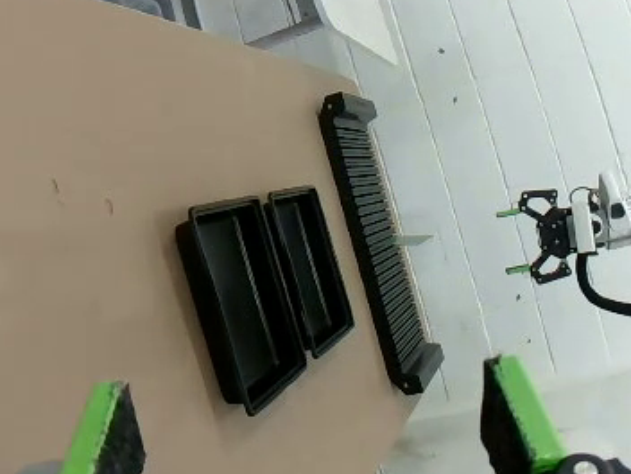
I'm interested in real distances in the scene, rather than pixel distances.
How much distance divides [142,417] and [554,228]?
27.54 inches

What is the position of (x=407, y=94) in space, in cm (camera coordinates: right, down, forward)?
(30.5, -46.9, 209.4)

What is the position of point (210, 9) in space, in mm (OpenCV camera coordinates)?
(-417, -887, 2425)

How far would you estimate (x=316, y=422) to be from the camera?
0.722 metres

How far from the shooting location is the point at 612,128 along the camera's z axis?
1841 mm

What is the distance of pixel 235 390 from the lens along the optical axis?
1.822 ft

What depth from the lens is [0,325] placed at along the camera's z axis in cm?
36.6

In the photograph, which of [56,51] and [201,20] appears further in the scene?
[201,20]

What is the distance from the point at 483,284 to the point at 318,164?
4.228ft

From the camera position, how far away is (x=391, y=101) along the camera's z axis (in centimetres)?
211.6

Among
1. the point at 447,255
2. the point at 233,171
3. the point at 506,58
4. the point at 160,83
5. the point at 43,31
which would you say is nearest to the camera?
the point at 43,31

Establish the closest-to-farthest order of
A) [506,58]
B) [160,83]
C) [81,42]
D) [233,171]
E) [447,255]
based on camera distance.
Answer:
1. [81,42]
2. [160,83]
3. [233,171]
4. [506,58]
5. [447,255]

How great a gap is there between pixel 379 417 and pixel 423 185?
1.307m

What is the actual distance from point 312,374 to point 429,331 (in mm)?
1473

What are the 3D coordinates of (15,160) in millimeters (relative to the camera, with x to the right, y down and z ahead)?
(-204, -49, 407)

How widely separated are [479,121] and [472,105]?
0.057 metres

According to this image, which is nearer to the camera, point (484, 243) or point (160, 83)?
point (160, 83)

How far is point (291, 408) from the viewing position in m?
0.675

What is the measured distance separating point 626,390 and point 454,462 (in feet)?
2.113

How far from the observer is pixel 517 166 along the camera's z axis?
1.979m

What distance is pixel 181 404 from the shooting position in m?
0.511

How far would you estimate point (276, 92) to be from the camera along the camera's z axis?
0.858 meters
